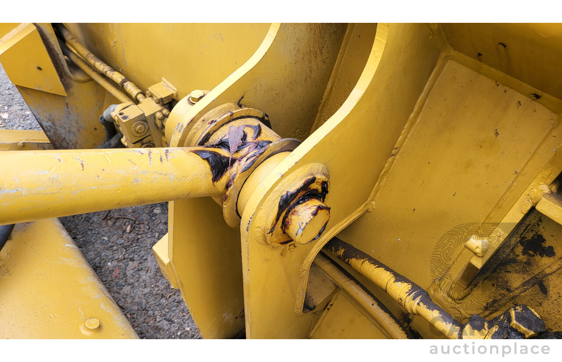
Test: the hydraulic hose located at (397, 287) width greater than 23 millimeters?
yes

What's the depth of the hydraulic hose located at (397, 287) in this frame (millimetres)? Leave out the unit.
888

